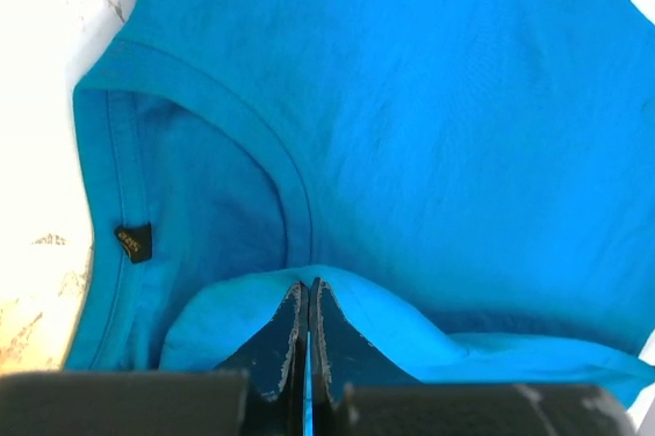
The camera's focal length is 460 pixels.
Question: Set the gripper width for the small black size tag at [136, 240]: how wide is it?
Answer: It's about 1.2 cm across.

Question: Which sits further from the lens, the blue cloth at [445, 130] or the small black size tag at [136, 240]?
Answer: The blue cloth is the more distant one.

